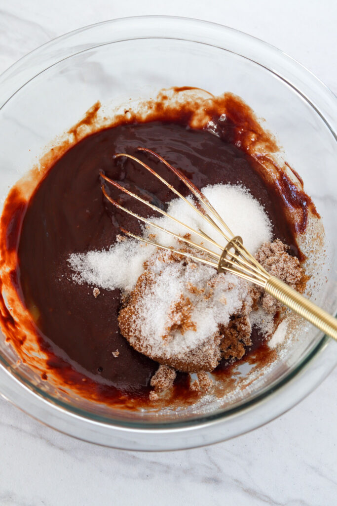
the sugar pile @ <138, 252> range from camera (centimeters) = 32
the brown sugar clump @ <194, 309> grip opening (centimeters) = 6
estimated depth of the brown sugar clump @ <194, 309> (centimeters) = 29
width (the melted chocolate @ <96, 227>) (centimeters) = 16
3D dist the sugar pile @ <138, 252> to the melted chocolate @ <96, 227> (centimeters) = 3
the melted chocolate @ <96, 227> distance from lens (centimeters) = 32
